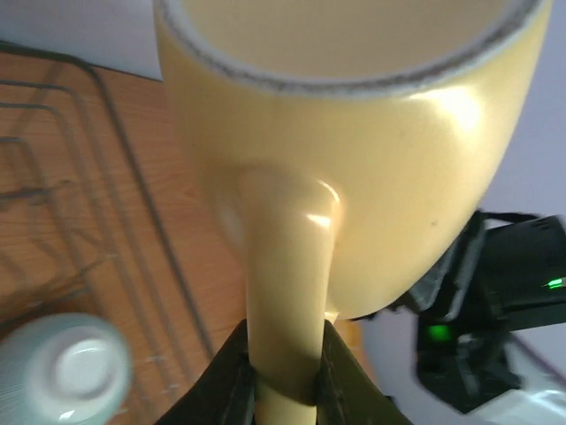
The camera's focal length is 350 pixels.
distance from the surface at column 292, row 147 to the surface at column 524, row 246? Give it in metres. approx 0.230 metres
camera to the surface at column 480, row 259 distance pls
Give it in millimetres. Roughly 238 millimetres from the viewpoint.
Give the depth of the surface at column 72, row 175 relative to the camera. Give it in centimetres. Maybe 38.8 centimetres.
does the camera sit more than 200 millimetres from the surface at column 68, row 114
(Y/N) Y
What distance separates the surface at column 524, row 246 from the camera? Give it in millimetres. I'd estimate 228 millimetres.
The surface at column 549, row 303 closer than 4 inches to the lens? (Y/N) N
